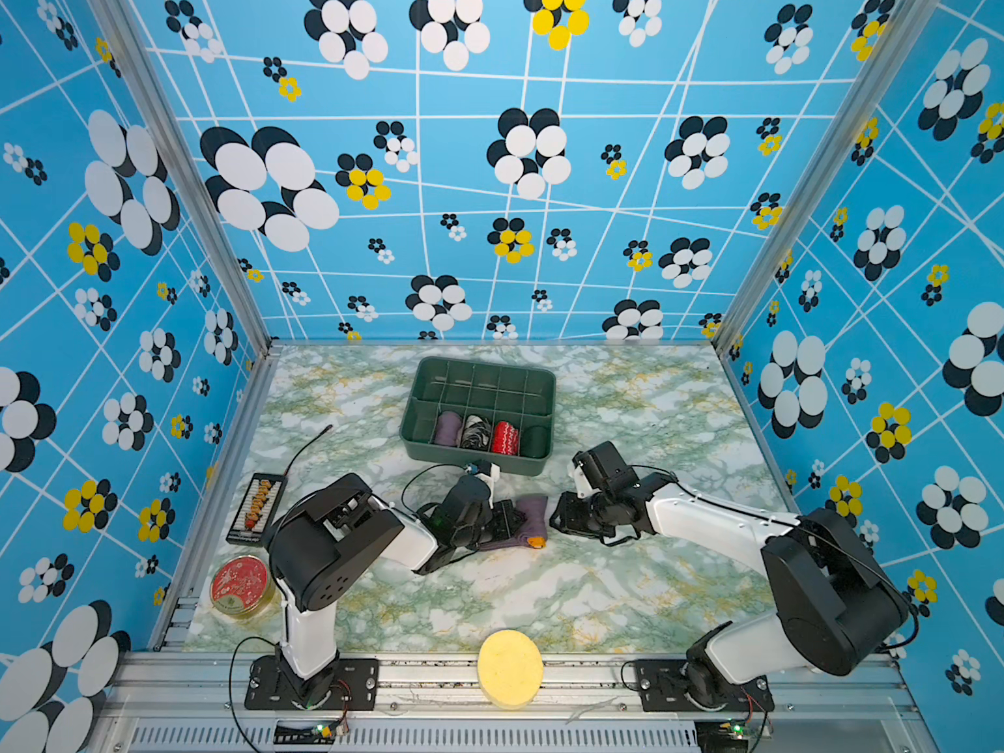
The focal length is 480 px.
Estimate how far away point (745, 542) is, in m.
0.51
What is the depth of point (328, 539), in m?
0.51
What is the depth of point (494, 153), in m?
0.90
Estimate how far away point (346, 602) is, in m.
0.83
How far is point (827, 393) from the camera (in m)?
0.91
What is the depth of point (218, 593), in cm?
80.8
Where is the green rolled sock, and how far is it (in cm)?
(533, 434), 98.7 cm
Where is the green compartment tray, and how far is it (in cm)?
(502, 412), 100.8 cm
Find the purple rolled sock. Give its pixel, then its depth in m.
(449, 422), 0.998 m
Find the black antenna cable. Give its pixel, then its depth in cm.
(328, 428), 106.7 cm
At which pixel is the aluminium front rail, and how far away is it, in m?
(194, 705), 0.736 m
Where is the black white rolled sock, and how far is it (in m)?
(476, 431), 0.978 m
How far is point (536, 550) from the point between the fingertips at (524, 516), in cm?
6.4
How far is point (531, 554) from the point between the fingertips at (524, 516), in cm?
6.8
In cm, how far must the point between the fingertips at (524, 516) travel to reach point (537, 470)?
11.0
